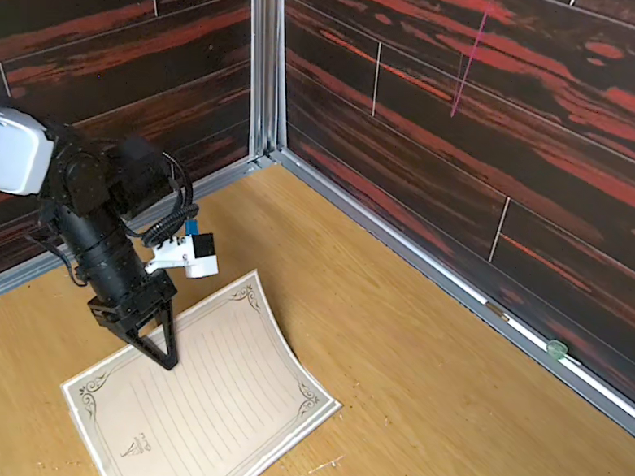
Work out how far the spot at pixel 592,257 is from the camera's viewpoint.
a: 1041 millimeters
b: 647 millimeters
b
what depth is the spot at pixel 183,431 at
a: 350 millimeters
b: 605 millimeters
b
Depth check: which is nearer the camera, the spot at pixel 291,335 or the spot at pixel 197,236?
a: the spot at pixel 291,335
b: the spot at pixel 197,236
b
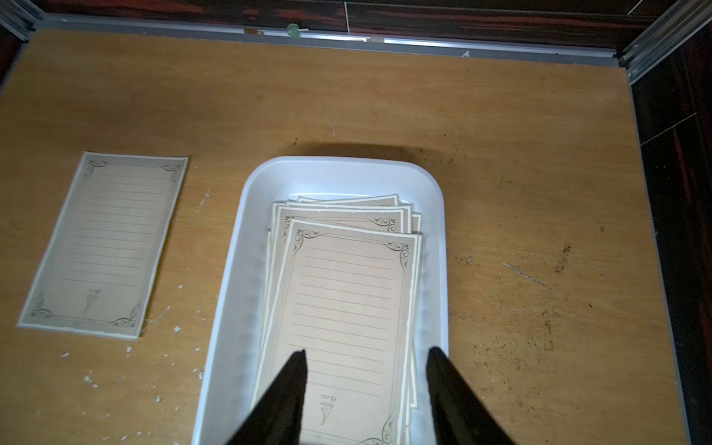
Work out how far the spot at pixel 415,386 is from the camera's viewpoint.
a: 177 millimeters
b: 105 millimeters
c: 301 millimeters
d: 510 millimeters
c
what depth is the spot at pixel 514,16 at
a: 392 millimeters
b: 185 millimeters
a
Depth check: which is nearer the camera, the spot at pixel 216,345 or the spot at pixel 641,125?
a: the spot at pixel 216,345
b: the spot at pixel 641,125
a
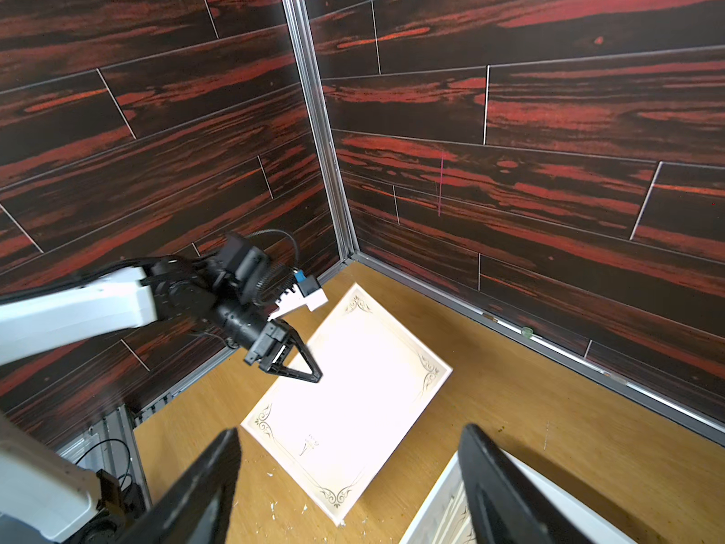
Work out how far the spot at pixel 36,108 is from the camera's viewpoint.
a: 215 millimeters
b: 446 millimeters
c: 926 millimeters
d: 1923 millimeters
b
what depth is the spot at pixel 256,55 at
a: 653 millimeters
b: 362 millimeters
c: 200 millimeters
a
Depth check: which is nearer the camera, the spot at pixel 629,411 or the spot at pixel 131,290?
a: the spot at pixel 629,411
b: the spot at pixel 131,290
b
